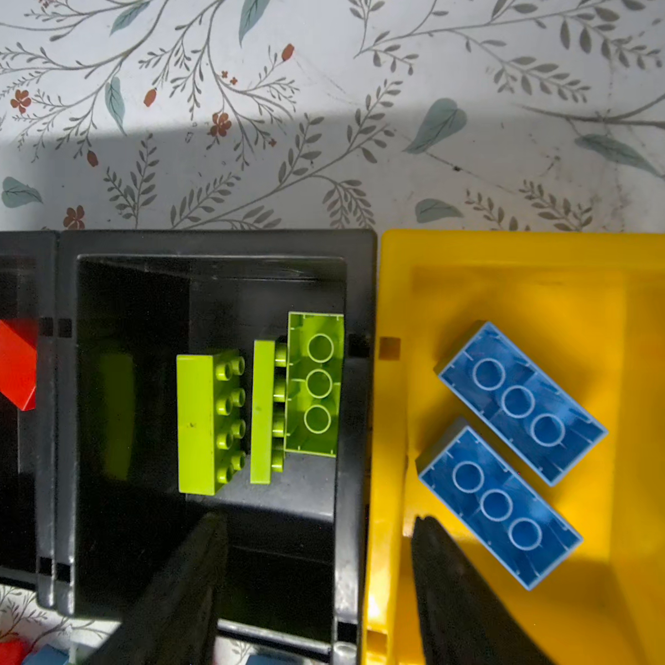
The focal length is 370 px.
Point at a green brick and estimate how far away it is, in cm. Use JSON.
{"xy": [211, 428], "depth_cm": 17.9}
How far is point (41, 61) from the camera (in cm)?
23.1
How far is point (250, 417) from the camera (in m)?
0.208
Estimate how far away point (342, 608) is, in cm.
12.4
